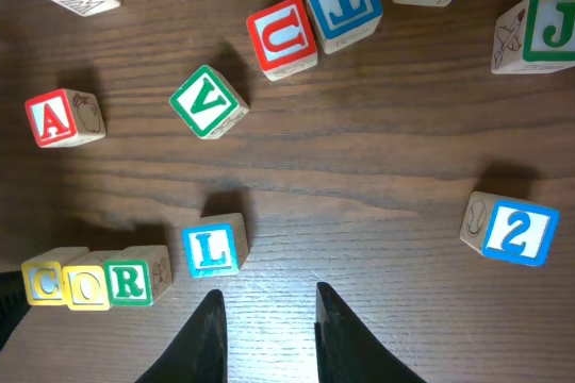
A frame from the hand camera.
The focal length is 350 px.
To bring the tool in line with the block seen at [509, 227], nudge it right.
With respect to the gripper tips, the lateral displacement of the yellow cube seen at [43, 277] is 139 millimeters to the left.
Along where the gripper points, the separation between its tips and the yellow cube seen at [43, 277] is 102 millimeters.
Counting only the direction the gripper points, the block seen at [509, 227] is ahead of the jaw tips by 76 millimeters.
